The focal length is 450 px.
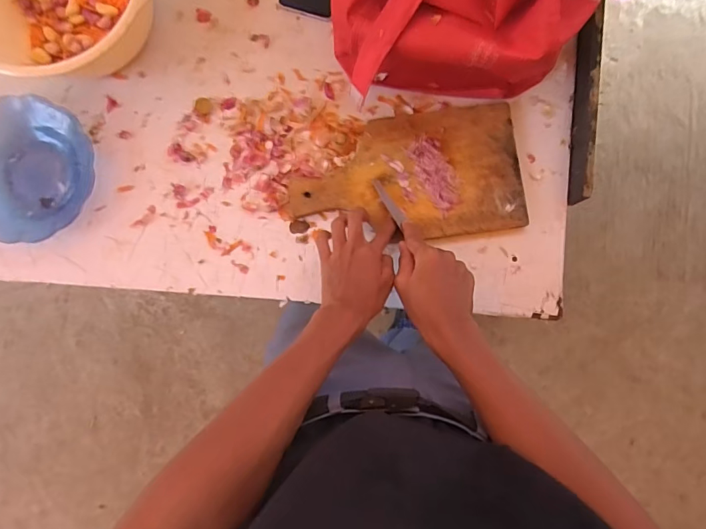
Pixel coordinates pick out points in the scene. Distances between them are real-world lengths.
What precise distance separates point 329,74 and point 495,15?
0.233 metres

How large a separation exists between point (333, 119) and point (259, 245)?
19.2cm

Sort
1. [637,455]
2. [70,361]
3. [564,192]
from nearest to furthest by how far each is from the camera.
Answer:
[564,192], [637,455], [70,361]

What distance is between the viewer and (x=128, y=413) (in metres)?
1.409

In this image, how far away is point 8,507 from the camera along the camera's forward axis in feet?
4.868

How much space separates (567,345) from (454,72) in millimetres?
1006

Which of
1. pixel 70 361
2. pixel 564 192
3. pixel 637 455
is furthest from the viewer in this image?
pixel 70 361

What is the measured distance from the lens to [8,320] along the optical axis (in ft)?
4.703

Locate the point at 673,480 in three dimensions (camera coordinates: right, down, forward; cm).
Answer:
(97.9, 65.8, 129.1)

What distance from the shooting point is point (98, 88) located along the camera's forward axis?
614 mm

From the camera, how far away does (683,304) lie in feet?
4.223

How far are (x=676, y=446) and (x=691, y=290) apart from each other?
48.2cm

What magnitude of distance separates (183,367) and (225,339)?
0.482 ft

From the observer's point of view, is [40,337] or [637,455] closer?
[637,455]

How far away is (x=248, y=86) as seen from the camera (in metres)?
0.611

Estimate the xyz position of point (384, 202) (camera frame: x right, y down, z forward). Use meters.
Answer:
(0.041, -0.079, 0.563)

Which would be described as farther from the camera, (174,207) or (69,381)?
(69,381)

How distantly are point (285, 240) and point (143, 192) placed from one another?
20.1cm

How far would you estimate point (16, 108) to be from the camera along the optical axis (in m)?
0.601

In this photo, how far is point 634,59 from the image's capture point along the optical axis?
1279 mm

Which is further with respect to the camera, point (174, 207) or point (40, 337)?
point (40, 337)

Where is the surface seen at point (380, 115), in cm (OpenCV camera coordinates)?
(3.8, -19.8, 59.3)

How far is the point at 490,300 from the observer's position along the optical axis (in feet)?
1.858
